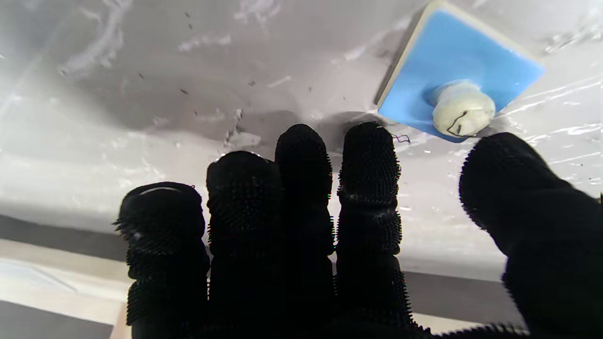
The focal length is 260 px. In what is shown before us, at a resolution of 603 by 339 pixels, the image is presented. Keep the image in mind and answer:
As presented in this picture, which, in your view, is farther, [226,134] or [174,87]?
[226,134]

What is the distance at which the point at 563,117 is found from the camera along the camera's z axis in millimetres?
76

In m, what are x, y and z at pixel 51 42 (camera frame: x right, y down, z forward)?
(-0.072, -0.038, 0.074)

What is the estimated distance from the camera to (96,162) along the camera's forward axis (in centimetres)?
15.3

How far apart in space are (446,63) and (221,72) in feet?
0.20

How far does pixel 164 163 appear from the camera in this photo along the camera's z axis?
5.59 inches

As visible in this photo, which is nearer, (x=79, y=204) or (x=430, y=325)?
(x=79, y=204)

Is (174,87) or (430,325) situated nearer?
(174,87)

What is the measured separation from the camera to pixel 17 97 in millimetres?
100

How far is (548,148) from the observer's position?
0.293 feet

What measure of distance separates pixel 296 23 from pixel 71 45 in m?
0.07

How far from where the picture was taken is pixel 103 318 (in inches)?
16.61

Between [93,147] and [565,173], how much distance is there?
0.715 feet

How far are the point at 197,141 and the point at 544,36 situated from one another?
11.7 cm

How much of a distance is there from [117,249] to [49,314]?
14.0cm

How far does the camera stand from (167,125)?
108mm

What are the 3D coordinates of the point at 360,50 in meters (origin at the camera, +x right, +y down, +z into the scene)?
(0.016, -0.031, 0.065)

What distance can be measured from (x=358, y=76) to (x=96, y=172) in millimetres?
180

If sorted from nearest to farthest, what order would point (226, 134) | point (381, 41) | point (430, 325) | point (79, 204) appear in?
point (381, 41)
point (226, 134)
point (79, 204)
point (430, 325)

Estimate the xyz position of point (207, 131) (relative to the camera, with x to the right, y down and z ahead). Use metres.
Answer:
(-0.038, -0.017, 0.108)

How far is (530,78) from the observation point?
2.50 inches

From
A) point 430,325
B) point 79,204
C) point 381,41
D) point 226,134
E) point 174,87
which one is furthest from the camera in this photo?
point 430,325

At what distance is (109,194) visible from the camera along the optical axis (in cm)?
21.4
